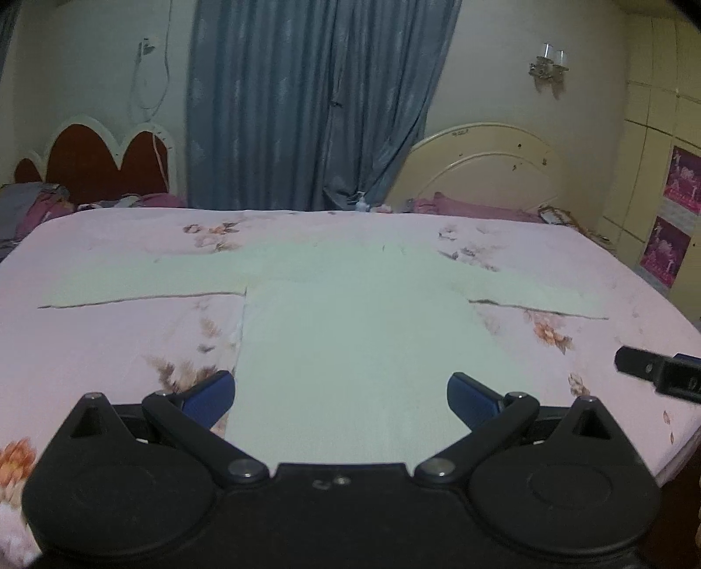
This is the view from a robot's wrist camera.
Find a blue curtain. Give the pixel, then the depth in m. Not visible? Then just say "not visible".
(306,109), 1.54m
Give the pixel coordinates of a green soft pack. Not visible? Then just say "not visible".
not visible
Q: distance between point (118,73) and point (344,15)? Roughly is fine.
1.33m
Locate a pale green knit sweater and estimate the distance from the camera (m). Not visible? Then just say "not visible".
(350,342), 0.43m
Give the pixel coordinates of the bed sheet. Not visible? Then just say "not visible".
(109,342)
